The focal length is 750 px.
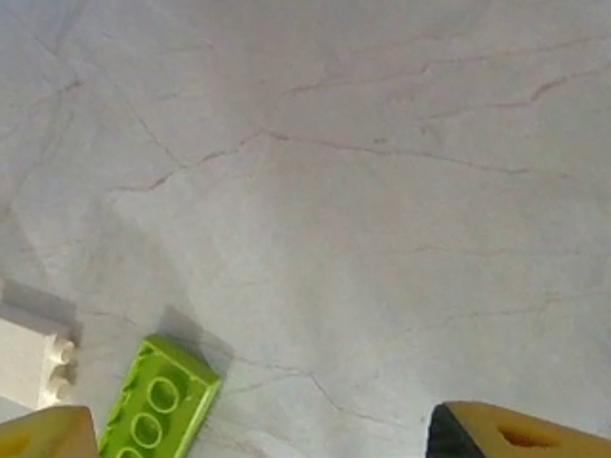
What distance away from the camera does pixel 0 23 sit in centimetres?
30.0

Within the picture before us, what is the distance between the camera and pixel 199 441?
28.7 centimetres

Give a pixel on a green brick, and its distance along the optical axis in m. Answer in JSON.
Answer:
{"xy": [157, 424], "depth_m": 0.279}

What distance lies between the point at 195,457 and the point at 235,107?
0.434 feet

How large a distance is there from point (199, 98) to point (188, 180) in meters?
0.031

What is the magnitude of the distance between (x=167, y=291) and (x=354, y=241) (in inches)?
3.03

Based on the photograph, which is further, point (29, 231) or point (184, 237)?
point (29, 231)

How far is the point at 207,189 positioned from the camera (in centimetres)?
27.4

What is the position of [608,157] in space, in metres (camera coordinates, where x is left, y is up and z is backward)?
(-0.089, 0.022, -0.227)

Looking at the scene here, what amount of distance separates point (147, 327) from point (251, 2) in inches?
5.06

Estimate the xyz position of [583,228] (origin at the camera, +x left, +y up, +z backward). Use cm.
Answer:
(-8.3, 0.1, -23.2)

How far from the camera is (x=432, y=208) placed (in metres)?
0.247

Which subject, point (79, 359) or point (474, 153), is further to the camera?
point (79, 359)

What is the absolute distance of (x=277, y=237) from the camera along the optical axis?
267 millimetres

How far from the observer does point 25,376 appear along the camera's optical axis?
0.295 meters

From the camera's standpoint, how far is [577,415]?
239 millimetres

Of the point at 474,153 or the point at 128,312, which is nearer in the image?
the point at 474,153

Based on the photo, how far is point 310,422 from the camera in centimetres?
27.1
